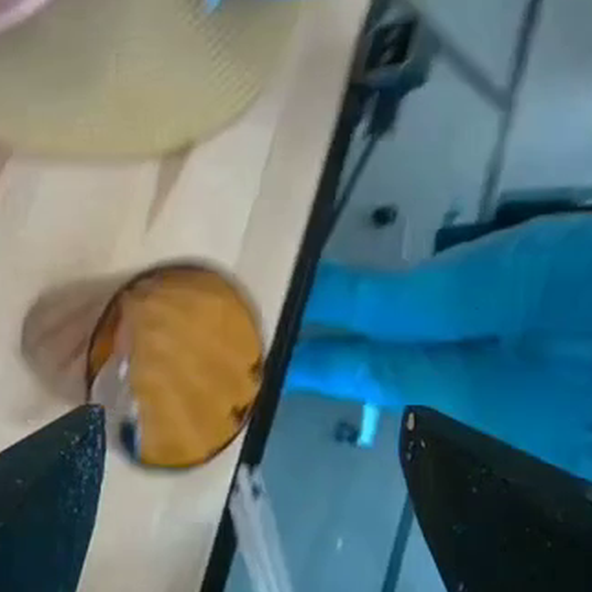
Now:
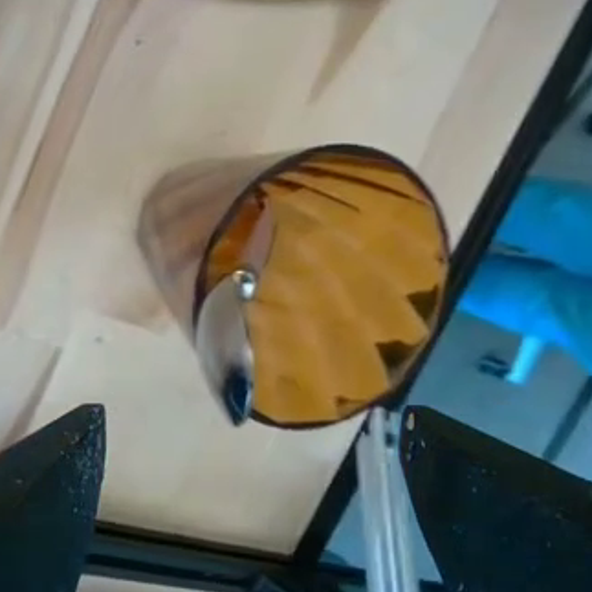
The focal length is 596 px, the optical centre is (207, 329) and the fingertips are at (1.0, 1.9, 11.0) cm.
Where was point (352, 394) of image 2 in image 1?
[214, 444]
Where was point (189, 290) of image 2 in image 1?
[82, 378]
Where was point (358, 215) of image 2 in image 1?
[195, 311]
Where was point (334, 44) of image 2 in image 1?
[157, 189]
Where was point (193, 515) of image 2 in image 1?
out of view
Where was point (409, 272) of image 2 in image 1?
[240, 349]
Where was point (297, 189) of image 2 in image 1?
[146, 296]
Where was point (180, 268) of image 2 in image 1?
[71, 364]
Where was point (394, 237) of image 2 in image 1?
[225, 325]
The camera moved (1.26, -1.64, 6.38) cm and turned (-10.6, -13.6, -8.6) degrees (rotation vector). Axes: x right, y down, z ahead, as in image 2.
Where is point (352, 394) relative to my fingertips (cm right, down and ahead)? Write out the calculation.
Match in image 1: (214, 444)
Lens distortion: small
With the camera's turn undone = (214, 444) rotated by (10.6, 13.6, 8.6) degrees = (348, 344)
Shift in y = 344 - 394 = -50 px
Pixels from centre = 344 - 329 = 15 px
Depth = (focal length * move down - pixels from centre * move ahead) / shift = (596 * (-1.64) - 15 * 6.38) / (-50) = (-977.44 - 95.7) / (-50) = -1073.14 / (-50) = 21.5 cm
Right of the camera = (x - centre x) * depth / focal length = (352 - 207) * 21.5 / 596 = 5.2 cm
Down from the camera = (y - centre y) * depth / focal length = (394 - 329) * 21.5 / 596 = 2.3 cm
Offset = (right, down, depth) - fingertips = (5.2, 2.3, 21.5) - (1.0, 1.9, 11.0) = (4.2, 0.4, 10.5) cm
Would closing now pinch that exact spot? no
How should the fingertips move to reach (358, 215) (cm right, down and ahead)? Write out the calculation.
Match in image 1: (195, 311)
Lens distortion: small, but the point shifts too little to triangulate reliably
Estimated depth ~ 20.3 cm
Right of the camera = (x - centre x) * depth / focal length = (358 - 207) * 20.3 / 596 = 5.1 cm
Down from the camera = (y - centre y) * depth / focal length = (215 - 329) * 20.3 / 596 = -3.9 cm
Offset = (right, down, depth) - fingertips = (5.1, -3.9, 20.3) - (1.0, 1.9, 11.0) = (4.1, -5.8, 9.3) cm
Would closing now pinch that exact spot? no
